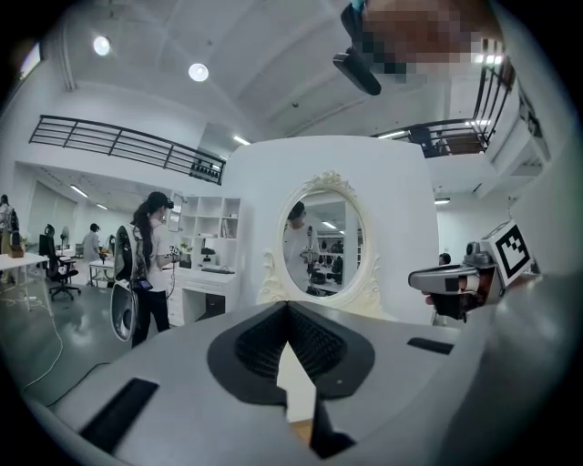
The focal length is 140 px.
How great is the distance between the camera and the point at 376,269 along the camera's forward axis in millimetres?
655

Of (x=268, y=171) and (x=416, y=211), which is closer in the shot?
(x=416, y=211)

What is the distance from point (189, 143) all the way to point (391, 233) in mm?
4641

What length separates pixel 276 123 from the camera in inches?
168.54

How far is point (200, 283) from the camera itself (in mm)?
1436

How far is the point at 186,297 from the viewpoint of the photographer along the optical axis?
4.792 feet

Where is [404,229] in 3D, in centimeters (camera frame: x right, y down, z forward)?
(78.9, -2.0, 77.8)

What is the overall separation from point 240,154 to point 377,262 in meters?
3.36

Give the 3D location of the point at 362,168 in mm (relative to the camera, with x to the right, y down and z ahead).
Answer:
(624, -549, 1038)

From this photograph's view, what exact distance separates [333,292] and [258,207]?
162.3 cm

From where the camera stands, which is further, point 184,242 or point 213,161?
point 213,161

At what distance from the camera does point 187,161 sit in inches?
110.30

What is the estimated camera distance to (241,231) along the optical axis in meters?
1.96

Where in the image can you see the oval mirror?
(320, 246)

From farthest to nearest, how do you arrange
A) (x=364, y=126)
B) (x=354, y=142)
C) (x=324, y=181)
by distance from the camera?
(x=364, y=126) → (x=354, y=142) → (x=324, y=181)

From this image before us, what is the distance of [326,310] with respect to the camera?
87mm

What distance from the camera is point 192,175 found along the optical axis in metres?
3.02

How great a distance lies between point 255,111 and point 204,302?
5.42 metres
